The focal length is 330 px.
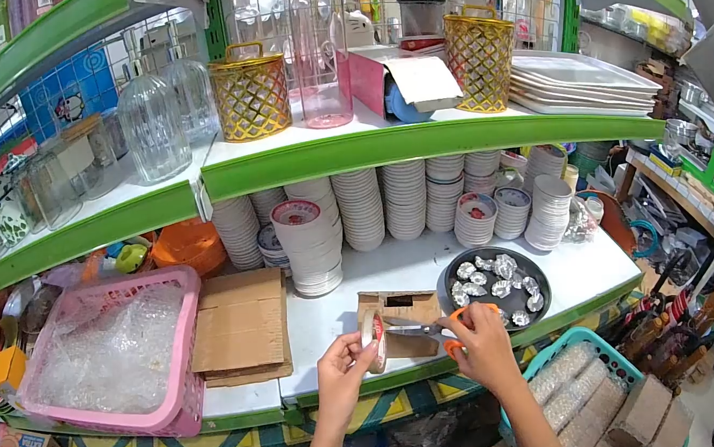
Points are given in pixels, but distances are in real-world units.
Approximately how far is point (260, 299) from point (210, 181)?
10.91 inches

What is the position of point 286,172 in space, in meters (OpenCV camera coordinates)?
(-0.081, -0.060, 0.371)

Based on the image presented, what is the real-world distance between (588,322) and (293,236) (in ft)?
2.421

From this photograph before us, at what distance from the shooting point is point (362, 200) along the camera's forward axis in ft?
2.142

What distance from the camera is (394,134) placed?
0.382 m

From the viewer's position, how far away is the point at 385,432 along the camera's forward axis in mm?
732

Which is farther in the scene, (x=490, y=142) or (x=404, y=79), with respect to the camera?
(x=490, y=142)

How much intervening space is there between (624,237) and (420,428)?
106.9cm

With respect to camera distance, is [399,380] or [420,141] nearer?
[420,141]

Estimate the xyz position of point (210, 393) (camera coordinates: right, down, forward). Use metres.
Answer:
(-0.264, 0.295, 0.483)

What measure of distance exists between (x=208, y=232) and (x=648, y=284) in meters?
1.335

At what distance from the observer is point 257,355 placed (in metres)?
0.460

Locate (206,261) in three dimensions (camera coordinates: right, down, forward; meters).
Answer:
(-0.318, 0.076, 0.639)

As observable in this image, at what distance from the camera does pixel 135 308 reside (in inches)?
17.27

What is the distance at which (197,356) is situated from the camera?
1.515 ft

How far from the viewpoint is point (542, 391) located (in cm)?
50.6

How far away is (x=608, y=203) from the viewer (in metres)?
1.015

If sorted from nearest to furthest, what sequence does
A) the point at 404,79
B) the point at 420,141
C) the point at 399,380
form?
the point at 404,79 < the point at 420,141 < the point at 399,380

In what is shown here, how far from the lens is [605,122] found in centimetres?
41.1

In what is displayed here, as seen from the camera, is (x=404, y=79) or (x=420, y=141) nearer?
(x=404, y=79)

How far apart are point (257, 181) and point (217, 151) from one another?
0.078 metres

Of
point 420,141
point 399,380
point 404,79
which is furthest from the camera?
point 399,380

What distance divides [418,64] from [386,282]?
0.432m
